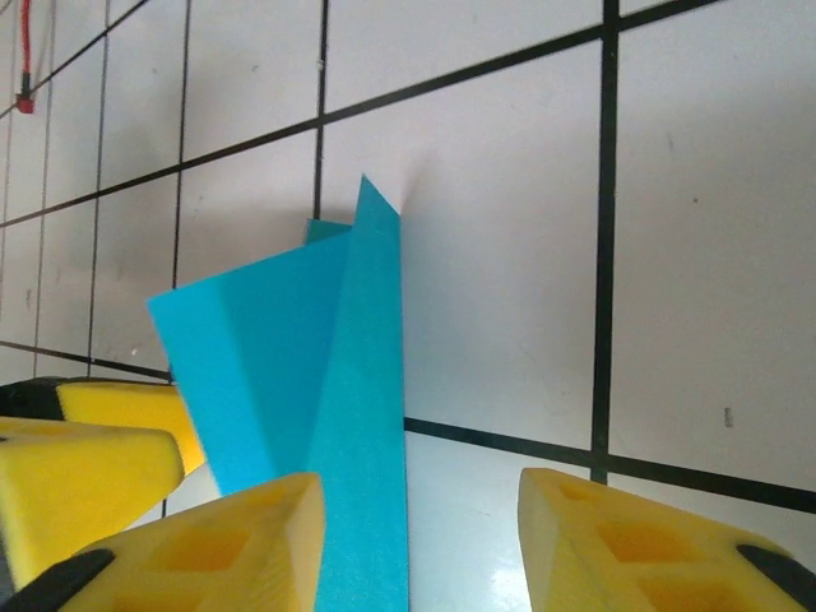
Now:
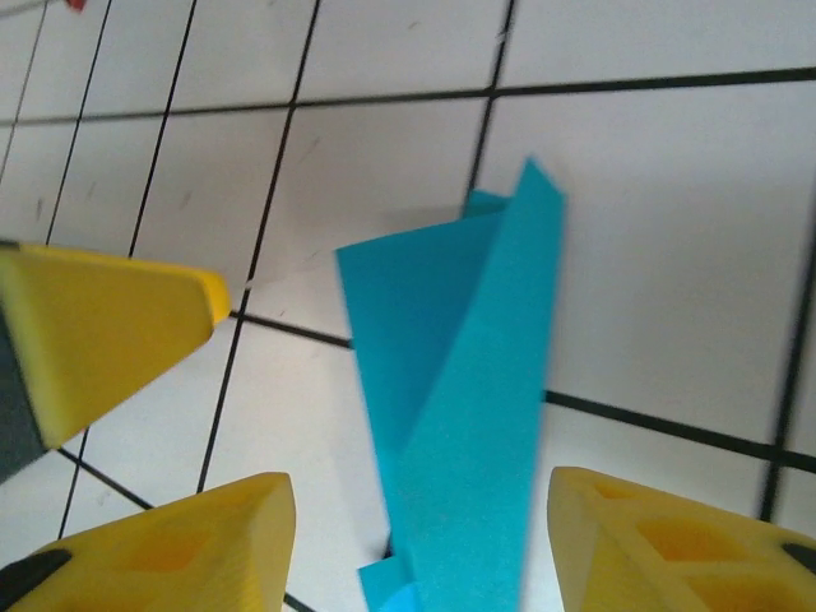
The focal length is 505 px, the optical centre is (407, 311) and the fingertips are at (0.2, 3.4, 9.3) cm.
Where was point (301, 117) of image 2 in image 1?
[187, 177]
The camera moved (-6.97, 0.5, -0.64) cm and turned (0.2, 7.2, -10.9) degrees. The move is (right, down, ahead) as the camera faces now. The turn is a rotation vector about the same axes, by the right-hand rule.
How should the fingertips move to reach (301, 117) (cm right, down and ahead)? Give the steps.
Match in image 1: (187, 177)
Lens distortion: small
With the camera's turn undone = (187, 177) rotated by (-0.2, -7.2, 10.9) degrees = (139, 123)
Disparity in x = 139 − 301 = -162 px
Pixels from centre = 139 − 407 = -268 px
Depth = (focal length × move right − pixels from centre × move ahead) ÷ disparity = (505 × (-6.97) − (-268) × (-0.64)) ÷ (-162) = (-3519.85 − 171.52) ÷ (-162) = -3691.37 ÷ (-162) = 22.8 cm
Right of the camera = (x − centre x) × depth ÷ focal length = (301 − 407) × 22.8 ÷ 505 = -4.8 cm
Down from the camera = (y − centre y) × depth ÷ focal length = (117 − 311) × 22.8 ÷ 505 = -8.8 cm
From the fingertips = (right, down, depth) − fingertips = (-4.8, -8.8, 22.8) − (0.2, 3.4, 9.3) = (-5.0, -12.2, 13.5) cm
Between the fingers? no
